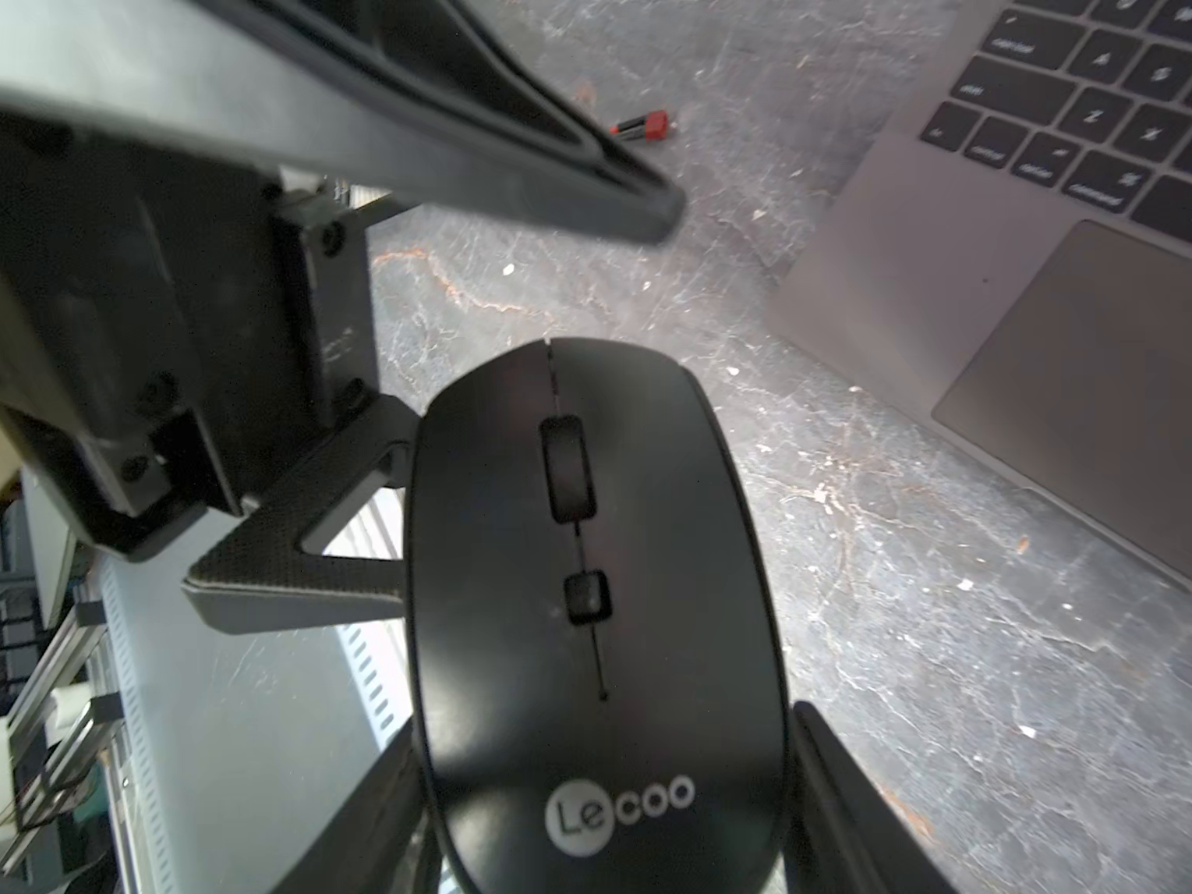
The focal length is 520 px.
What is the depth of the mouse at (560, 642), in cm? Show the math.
True size ≈ 5.4 cm
Endpoints: (408, 654), (777, 625)
Size in pixels = √((777 - 408)² + (654 - 625)²) = 370 px
Distance = focal length · true size / size in pixels = 520 · 5.4 / 370 = 7.6 cm
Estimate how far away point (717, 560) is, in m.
0.08
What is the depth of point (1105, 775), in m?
0.19
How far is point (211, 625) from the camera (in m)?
0.12
